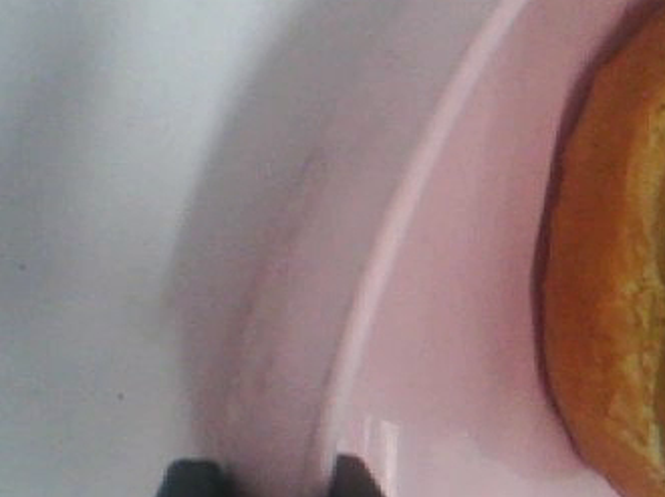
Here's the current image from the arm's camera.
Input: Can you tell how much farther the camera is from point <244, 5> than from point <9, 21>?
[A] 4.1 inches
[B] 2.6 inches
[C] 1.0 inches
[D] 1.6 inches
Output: [C]
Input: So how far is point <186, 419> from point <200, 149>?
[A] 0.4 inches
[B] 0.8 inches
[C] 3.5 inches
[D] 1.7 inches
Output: [D]
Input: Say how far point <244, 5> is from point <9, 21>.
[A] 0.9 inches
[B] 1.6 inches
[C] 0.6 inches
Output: [B]
